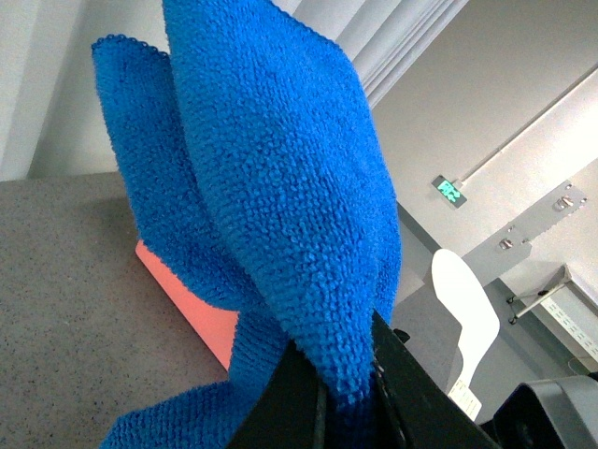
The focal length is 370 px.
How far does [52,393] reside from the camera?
0.339 metres

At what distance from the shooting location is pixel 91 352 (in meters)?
0.384

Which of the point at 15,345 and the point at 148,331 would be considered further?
the point at 148,331

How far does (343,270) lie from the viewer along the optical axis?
0.076 m

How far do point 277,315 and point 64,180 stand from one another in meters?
0.563

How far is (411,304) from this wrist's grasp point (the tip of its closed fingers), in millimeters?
939

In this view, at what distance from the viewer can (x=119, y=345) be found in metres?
0.407

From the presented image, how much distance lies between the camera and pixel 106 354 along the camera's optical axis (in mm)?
392

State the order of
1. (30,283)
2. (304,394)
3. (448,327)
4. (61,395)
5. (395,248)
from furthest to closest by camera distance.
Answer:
(448,327)
(30,283)
(61,395)
(395,248)
(304,394)

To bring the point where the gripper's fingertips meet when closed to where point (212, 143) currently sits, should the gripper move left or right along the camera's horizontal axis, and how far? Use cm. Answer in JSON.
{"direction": "left", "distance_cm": 2.9}

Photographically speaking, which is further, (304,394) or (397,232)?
(397,232)

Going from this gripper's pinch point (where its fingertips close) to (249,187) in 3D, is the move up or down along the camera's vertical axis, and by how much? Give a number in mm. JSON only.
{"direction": "up", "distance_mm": 31}

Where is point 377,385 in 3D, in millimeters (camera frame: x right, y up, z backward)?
(15, -30, -71)

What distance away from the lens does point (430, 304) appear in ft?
3.462

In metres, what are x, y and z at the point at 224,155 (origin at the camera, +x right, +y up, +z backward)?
(-0.017, 0.017, -0.087)

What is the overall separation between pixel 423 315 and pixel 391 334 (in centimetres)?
97.1

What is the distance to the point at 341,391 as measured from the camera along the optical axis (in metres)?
0.069

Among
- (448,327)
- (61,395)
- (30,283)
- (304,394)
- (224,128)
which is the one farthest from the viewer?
(448,327)

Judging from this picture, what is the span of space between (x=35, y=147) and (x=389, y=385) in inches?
21.12

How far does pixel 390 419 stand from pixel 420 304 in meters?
1.007

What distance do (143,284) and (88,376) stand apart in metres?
0.138

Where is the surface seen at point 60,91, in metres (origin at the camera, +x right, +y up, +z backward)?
(-0.273, 0.159, -0.424)

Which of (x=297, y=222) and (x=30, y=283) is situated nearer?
(x=297, y=222)

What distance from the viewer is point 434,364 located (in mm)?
824

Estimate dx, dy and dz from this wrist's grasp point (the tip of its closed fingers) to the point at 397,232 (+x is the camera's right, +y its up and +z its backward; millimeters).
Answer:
(26, 20, -29)

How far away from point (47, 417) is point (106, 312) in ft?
0.399

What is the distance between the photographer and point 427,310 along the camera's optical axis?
39.94 inches
